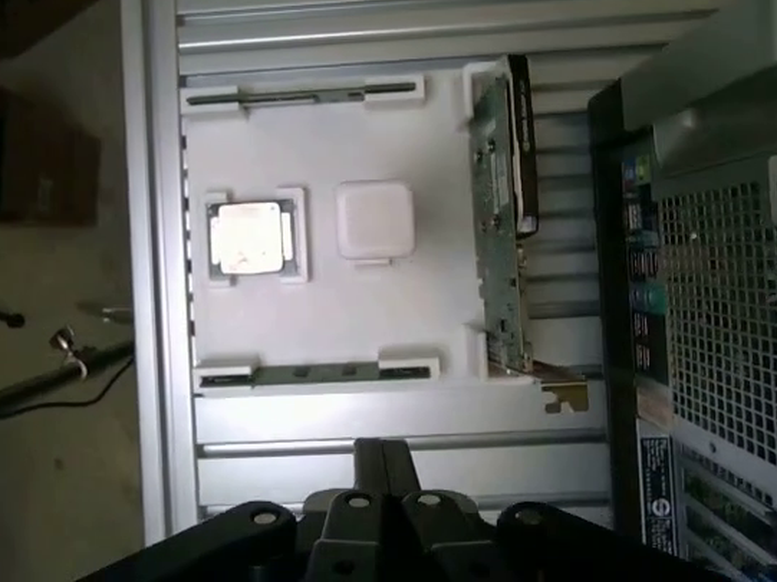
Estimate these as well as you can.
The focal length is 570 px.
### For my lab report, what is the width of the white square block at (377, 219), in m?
0.028 metres

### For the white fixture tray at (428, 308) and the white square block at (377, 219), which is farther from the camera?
the white fixture tray

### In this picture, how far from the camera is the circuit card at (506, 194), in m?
0.277 metres

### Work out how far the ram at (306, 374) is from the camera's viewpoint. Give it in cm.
33.7 centimetres

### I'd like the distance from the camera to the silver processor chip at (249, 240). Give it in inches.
13.5 inches

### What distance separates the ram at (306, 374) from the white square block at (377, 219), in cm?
16.0 centimetres

